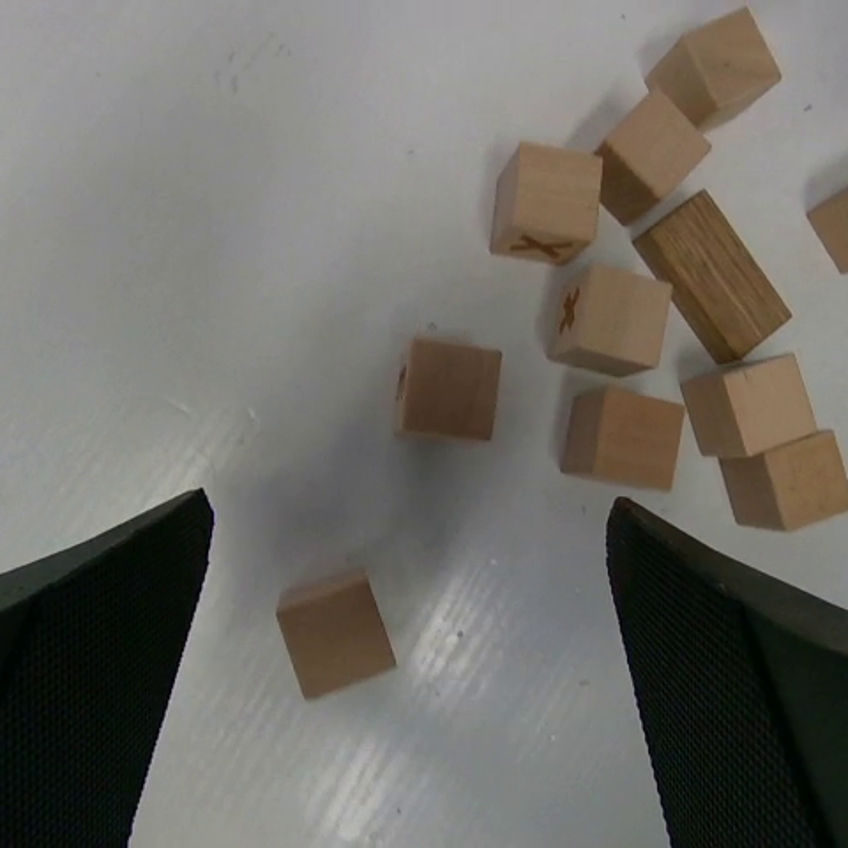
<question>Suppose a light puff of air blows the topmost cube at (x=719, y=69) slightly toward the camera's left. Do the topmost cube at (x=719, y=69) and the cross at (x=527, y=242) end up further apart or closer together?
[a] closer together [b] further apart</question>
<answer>a</answer>
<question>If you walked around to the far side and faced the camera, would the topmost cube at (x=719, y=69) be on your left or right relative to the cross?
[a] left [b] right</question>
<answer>a</answer>
